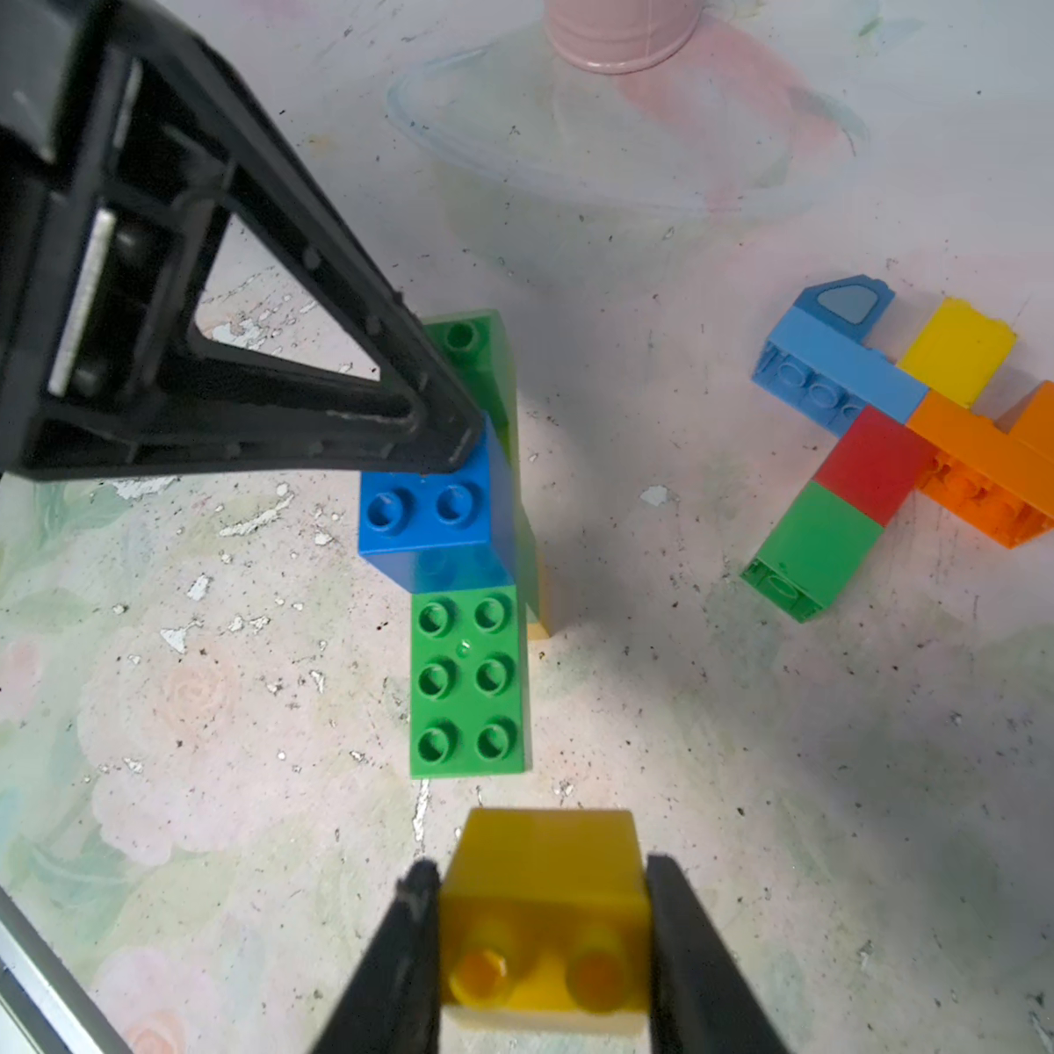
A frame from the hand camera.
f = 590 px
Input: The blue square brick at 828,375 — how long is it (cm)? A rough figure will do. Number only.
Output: 6
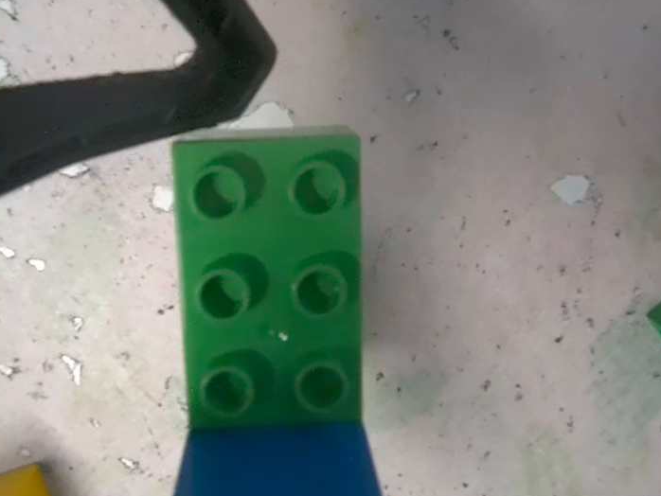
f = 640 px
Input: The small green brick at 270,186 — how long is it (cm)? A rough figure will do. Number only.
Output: 5
